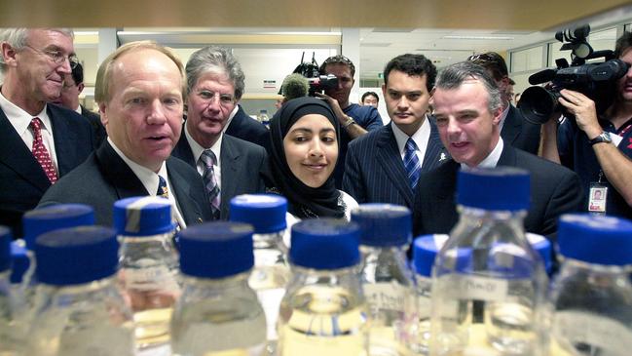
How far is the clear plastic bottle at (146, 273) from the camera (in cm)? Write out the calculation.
Endpoints: (141, 196), (156, 347)
Physical span ≈ 19.4 cm
Span in the image = sqrt((156 - 141)^2 + (347 - 196)^2) = 152 px
Focal length ≈ 470 px
Depth = focal length * physical span / span in the image = 470 * 19.4 / 152 = 60.0 cm
